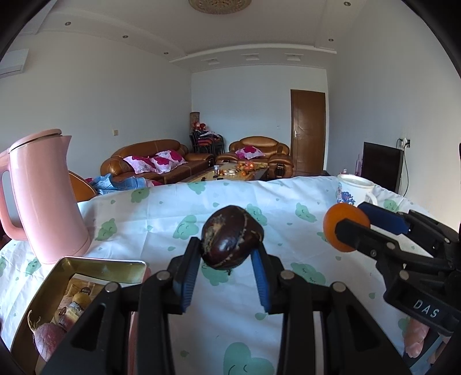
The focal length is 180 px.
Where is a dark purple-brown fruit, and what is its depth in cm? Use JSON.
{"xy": [231, 233], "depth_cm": 10.0}
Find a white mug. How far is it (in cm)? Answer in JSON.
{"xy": [354, 190], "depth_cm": 30.6}
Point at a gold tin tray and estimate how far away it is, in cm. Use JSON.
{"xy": [130, 268], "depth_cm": 17.8}
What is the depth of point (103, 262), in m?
0.17
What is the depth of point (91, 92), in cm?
166.4
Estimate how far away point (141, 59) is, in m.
2.33
